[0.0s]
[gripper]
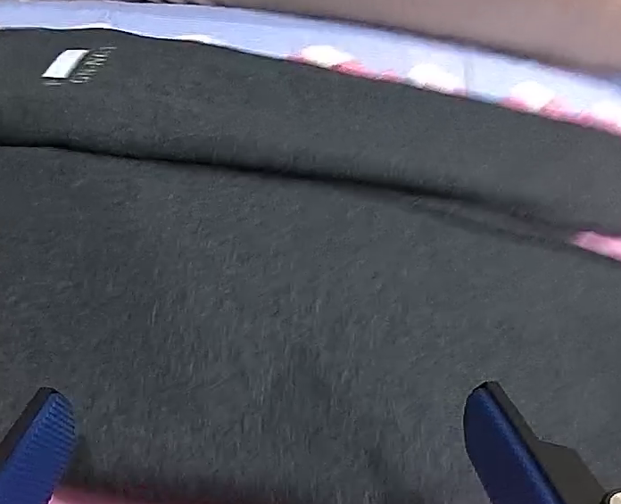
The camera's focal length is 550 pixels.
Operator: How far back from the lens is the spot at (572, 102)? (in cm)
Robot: 48.0cm.
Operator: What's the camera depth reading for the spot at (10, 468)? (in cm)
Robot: 7.9cm.
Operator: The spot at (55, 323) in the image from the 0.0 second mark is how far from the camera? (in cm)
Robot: 18.6cm.
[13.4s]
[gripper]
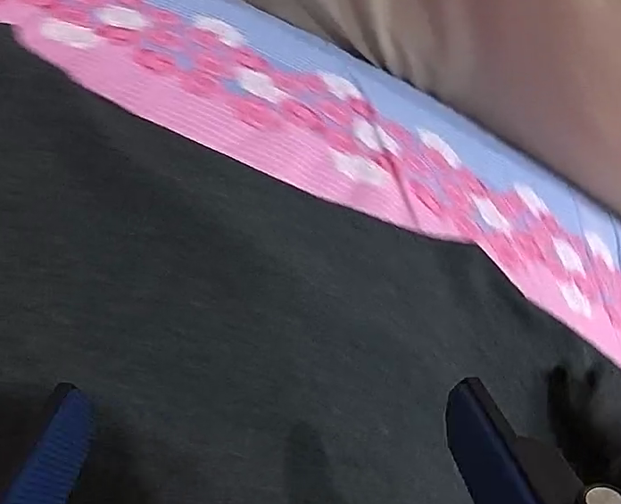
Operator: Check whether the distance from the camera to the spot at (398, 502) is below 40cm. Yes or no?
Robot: Yes.
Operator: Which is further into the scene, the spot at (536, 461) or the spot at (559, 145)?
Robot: The spot at (559, 145).
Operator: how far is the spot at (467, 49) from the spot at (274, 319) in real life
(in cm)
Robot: 35.2cm.
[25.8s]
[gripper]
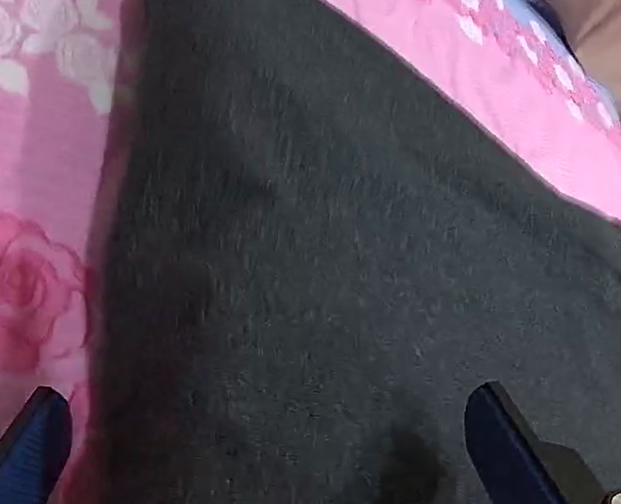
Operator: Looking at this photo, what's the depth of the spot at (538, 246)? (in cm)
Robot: 22.5cm.
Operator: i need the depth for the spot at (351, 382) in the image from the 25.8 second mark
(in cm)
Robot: 13.3cm.
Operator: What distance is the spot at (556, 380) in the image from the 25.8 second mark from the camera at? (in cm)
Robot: 19.3cm.
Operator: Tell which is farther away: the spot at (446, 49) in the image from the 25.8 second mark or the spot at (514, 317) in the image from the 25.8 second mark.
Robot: The spot at (446, 49) in the image from the 25.8 second mark.
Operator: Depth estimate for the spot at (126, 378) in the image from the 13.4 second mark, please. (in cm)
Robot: 15.4cm.
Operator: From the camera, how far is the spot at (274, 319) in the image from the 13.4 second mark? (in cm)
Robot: 20.5cm.
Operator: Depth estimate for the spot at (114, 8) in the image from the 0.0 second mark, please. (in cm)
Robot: 46.2cm.
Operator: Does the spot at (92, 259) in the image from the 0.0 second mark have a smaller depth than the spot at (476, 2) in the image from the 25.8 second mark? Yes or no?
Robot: Yes.
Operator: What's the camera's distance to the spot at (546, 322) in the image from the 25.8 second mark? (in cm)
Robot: 20.3cm.
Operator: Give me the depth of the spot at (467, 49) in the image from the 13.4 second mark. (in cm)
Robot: 45.0cm.
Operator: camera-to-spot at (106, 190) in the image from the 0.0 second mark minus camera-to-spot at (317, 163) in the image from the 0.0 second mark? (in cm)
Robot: -4.1cm.
